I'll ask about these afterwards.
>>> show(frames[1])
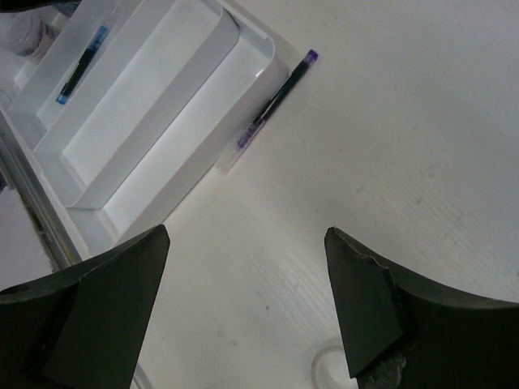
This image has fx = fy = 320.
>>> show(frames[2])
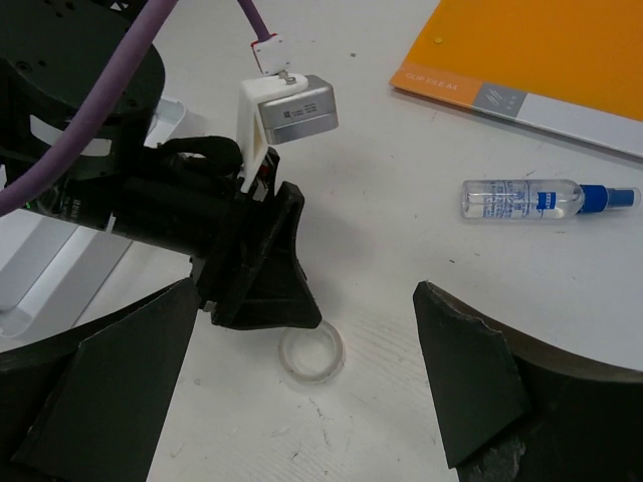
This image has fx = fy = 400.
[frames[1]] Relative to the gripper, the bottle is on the left.
